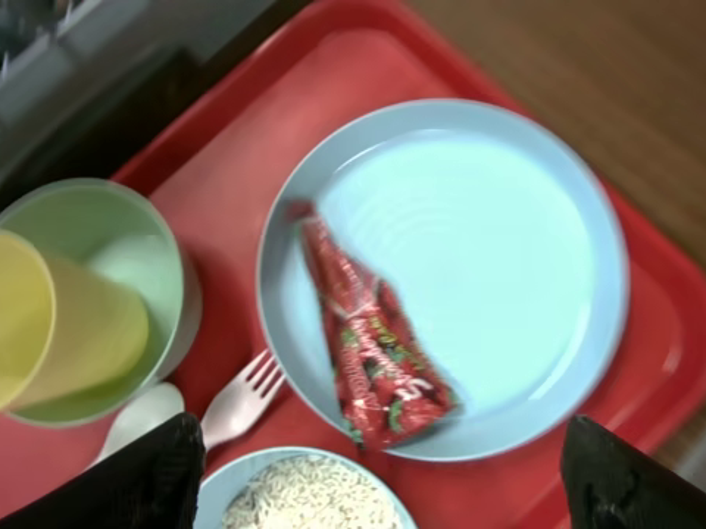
Operator: Determine whether the small red crinkled snack wrapper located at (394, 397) is within 9.1 centimetres of the end-effector fingertips.
(A) Yes (B) No
Robot: (B) No
Operator: The plate located at (461, 199), left of the hand or right of it?
(A) right (B) left
Robot: (A) right
Operator: Identify whether the red tray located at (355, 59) is left or right of the gripper in the image.
(A) right (B) left
Robot: (B) left
Operator: Distance between end-effector fingertips and the thin white utensil located at (241, 401)?
(A) 36.2 centimetres (B) 4.3 centimetres (C) 17.8 centimetres (D) 8.7 centimetres
Robot: (C) 17.8 centimetres
